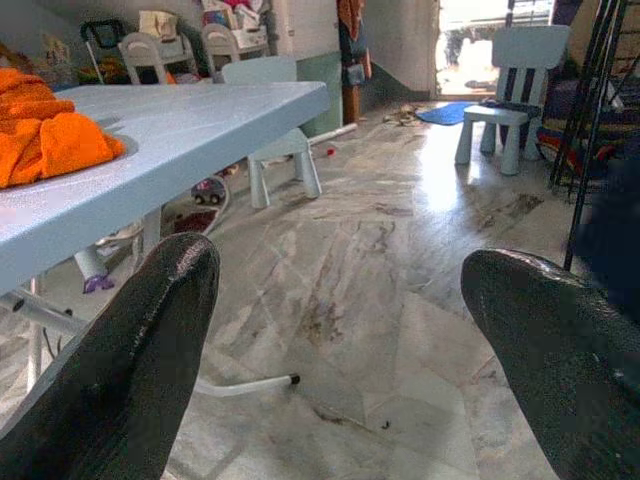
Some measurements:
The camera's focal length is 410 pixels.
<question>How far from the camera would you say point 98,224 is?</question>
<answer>About 0.400 m.</answer>
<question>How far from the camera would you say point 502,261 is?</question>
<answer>About 0.091 m.</answer>
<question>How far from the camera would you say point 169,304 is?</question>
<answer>About 0.070 m.</answer>
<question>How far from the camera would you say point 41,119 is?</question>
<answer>About 0.502 m.</answer>
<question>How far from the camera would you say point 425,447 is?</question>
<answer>About 0.877 m.</answer>
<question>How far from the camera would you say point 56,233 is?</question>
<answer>About 0.370 m.</answer>
